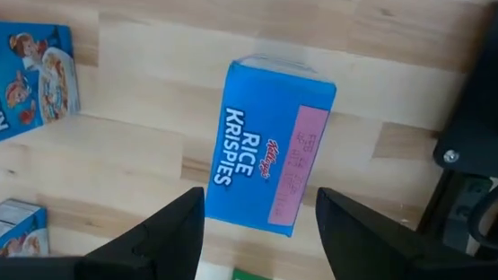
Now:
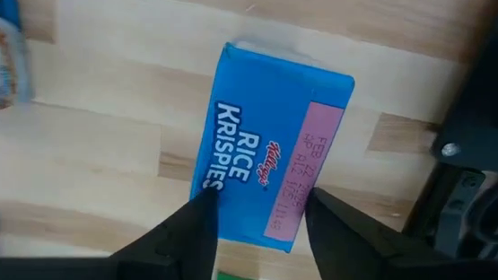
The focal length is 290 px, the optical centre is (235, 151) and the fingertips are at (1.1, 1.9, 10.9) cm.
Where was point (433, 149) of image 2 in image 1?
[434, 155]
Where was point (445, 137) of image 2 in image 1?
[445, 144]
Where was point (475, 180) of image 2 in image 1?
[481, 187]
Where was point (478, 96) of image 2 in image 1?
[474, 104]
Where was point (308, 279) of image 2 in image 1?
out of view
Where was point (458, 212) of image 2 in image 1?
[464, 217]
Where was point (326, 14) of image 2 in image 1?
[327, 34]
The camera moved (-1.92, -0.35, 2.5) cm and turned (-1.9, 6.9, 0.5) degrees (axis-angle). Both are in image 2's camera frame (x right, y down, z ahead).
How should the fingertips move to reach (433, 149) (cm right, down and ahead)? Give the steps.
Match in image 1: (434, 155)
Lens distortion: small
Corrected for the turn = (434, 155) rotated by (1.9, -6.9, -0.5) degrees = (386, 144)
Parallax in x = 386 - 433 = -47 px
Pixels from centre = 386 - 235 = 151 px
Depth = (focal length * move right - pixels from centre * move ahead) / parallax = (290 * (-1.92) - 151 * 2.5) / (-47) = (-556.8 - 377.5) / (-47) = -934.3 / (-47) = 19.9 cm
Right of the camera ≈ 13.8 cm
Down from the camera ≈ -0.2 cm
From the fingertips = (right, down, depth) - fingertips = (13.8, -0.2, 19.9) - (1.1, 1.9, 10.9) = (12.7, -2.1, 9.0) cm
Between the fingers? no
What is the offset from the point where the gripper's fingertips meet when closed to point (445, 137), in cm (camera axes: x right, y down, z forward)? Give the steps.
Match in image 1: (445, 144)
Lens distortion: small
Corrected for the turn = (445, 144) rotated by (1.9, -6.9, -0.5) degrees = (396, 134)
Parallax in x = 396 - 445 = -49 px
Pixels from centre = 396 - 235 = 161 px
Depth = (focal length * move right - pixels from centre * move ahead) / parallax = (290 * (-1.92) - 161 * 2.5) / (-49) = (-556.8 - 402.5) / (-49) = -959.3 / (-49) = 19.6 cm
Right of the camera ≈ 14.4 cm
Down from the camera ≈ -1.0 cm
From the fingertips = (right, down, depth) - fingertips = (14.4, -1.0, 19.6) - (1.1, 1.9, 10.9) = (13.3, -2.9, 8.7) cm
Between the fingers? no
